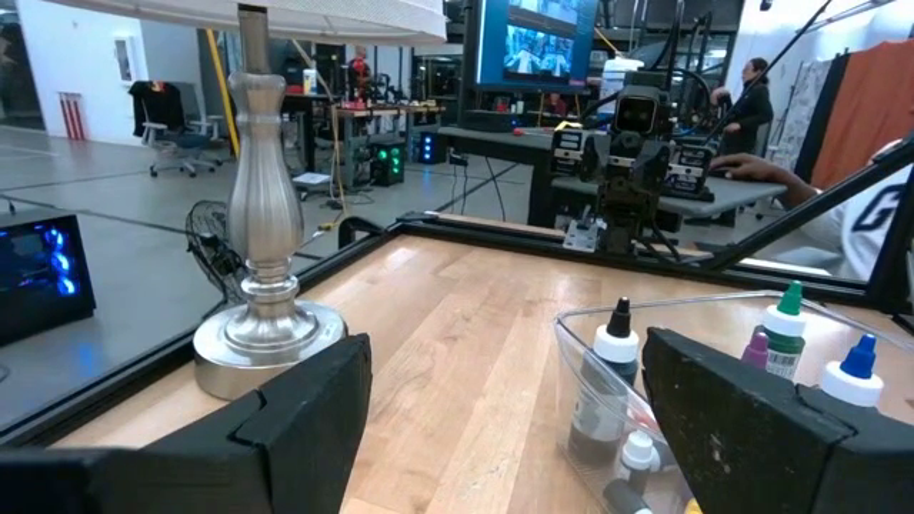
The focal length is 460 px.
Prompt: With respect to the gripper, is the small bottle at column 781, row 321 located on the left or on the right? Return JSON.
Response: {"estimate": "right"}

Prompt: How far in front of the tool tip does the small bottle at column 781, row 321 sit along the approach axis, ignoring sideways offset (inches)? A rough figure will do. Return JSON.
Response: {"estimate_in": 7}

